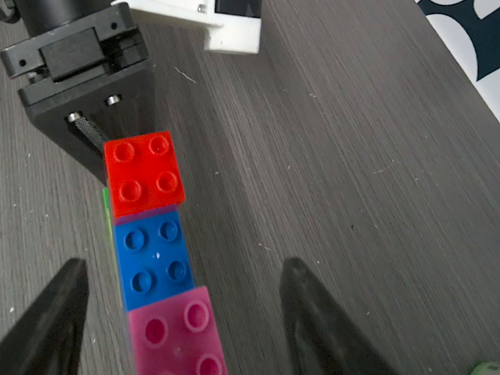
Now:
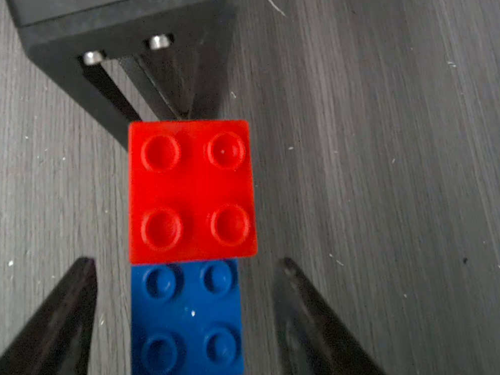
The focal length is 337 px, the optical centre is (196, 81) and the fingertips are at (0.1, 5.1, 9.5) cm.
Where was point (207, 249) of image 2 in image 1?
[158, 200]
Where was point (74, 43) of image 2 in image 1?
[62, 109]
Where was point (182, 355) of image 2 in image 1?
[154, 279]
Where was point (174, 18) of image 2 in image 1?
[120, 85]
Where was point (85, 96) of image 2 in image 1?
[70, 145]
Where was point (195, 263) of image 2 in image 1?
[153, 219]
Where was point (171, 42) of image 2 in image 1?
[120, 99]
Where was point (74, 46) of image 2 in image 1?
[62, 111]
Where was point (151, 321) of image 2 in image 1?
[132, 264]
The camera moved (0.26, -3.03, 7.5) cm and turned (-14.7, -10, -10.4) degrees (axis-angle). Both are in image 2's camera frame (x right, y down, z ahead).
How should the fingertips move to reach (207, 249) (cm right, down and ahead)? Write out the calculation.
Same point in image 1: (158, 200)
Lens distortion: small
Without the rotation = (158, 200) rotated by (14.7, 10, 10.4) degrees = (205, 106)
Shift in y = 106 − 249 = -143 px
Pixels from centre = 106 − 81 = 25 px
Depth = (focal length × move down − pixels from centre × move ahead) ÷ shift = (337 × (-3.03) − 25 × 7.5) ÷ (-143) = (-1021.11 − 187.5) ÷ (-143) = -1208.61 ÷ (-143) = 8.5 cm
Right of the camera ≈ 0.3 cm
Down from the camera ≈ 3.9 cm
Offset = (right, down, depth) − fingertips = (0.3, 3.9, 8.5) − (0.1, 5.1, 9.5) = (0.2, -1.2, -1.0) cm
Between the fingers? maybe
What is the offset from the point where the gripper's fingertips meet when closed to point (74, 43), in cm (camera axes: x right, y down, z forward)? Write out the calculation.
Same point in image 1: (62, 109)
Lens distortion: small
Without the rotation = (62, 109) rotated by (14.7, 10, 10.4) degrees = (129, 4)
Shift in x = 129 − 74 = 55 px
Pixels from centre = 129 − 196 = -67 px
Depth = (focal length × move right − pixels from centre × move ahead) ÷ shift = (337 × 0.26 − (-67) × 7.5) ÷ 55 = (87.62 − (-502.5)) ÷ 55 = 590.12 ÷ 55 = 10.7 cm
Right of the camera = (x − centre x) × depth ÷ focal length = (74 − 196) × 10.7 ÷ 337 = -3.9 cm
Down from the camera = (y − centre y) × depth ÷ focal length = (43 − 81) × 10.7 ÷ 337 = -1.2 cm
Offset = (right, down, depth) − fingertips = (-3.9, -1.2, 10.7) − (0.1, 5.1, 9.5) = (-4.0, -6.3, 1.2) cm
Between the fingers? no
